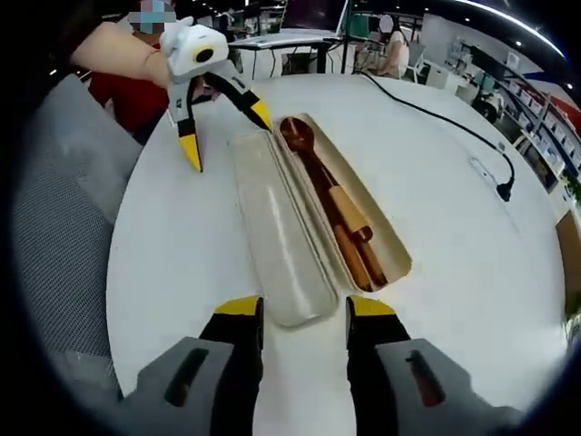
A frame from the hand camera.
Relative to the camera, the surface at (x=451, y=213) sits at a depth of 17.5 cm.
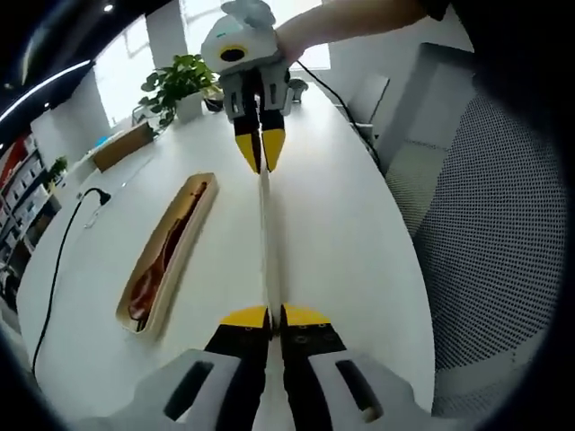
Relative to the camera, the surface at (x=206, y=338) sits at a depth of 12.7 cm.
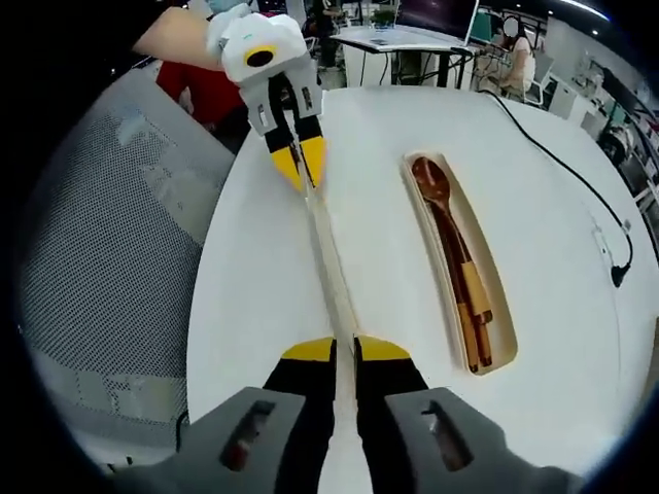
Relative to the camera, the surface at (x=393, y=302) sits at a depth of 17.3 cm.
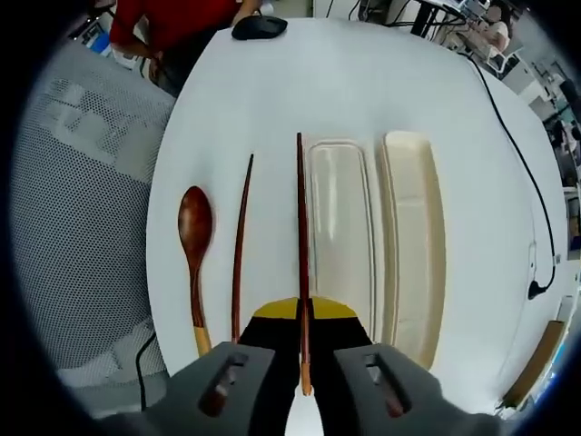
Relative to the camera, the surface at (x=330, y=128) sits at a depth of 17.7 cm.
